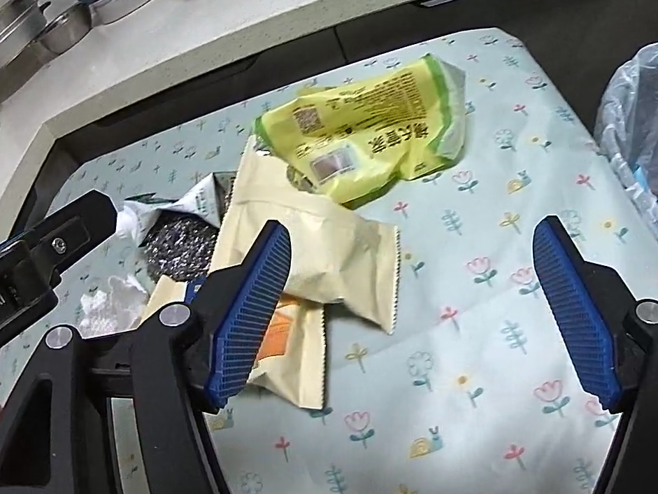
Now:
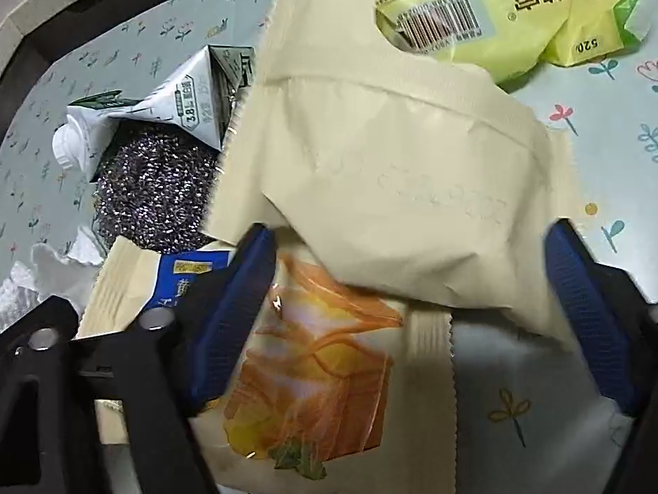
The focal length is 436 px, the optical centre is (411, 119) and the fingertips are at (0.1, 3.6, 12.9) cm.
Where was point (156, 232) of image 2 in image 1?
[184, 271]
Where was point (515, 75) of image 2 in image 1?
[374, 189]
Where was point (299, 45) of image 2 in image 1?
[252, 185]
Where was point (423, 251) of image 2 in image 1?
[303, 272]
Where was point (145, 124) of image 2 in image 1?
[179, 213]
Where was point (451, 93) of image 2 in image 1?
[316, 207]
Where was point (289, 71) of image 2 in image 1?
[248, 198]
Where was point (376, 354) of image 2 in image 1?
[285, 316]
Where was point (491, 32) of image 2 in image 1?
[359, 167]
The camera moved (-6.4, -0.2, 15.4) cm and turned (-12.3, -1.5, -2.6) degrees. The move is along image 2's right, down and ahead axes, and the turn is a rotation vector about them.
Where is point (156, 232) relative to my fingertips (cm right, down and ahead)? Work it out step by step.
Same point in image 1: (184, 271)
Lens distortion: too large to triangulate
Depth by eye ≈ 15.4 cm
Right of the camera ≈ -10.6 cm
Down from the camera ≈ 4.7 cm
Offset = (right, down, depth) - fingertips = (-10.6, 4.7, 15.4) - (0.1, 3.6, 12.9) = (-10.7, 1.1, 2.5) cm
Would the fingertips close on that exact spot? no
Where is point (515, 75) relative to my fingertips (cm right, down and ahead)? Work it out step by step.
Same point in image 1: (374, 189)
Lens distortion: small
Without the rotation = (374, 189) rotated by (12.3, 1.5, 2.6) degrees = (385, 93)
Shift in x = 385 - 515 = -130 px
Pixels from centre = 385 - 411 = -26 px
Depth = (focal length × move right - pixels from centre × move ahead) / shift = (436 × (-6.4) - (-26) × 15.4) / (-130) = (-2790.4 - (-400.4)) / (-130) = -2390 / (-130) = 18.4 cm
Right of the camera = (x - centre x) × depth / focal length = (515 - 411) × 18.4 / 436 = 4.4 cm
Down from the camera = (y - centre y) × depth / focal length = (75 - 119) × 18.4 / 436 = -1.9 cm
Offset = (right, down, depth) - fingertips = (4.4, -1.9, 18.4) - (0.1, 3.6, 12.9) = (4.3, -5.5, 5.5) cm
Would the fingertips close on that exact spot? no
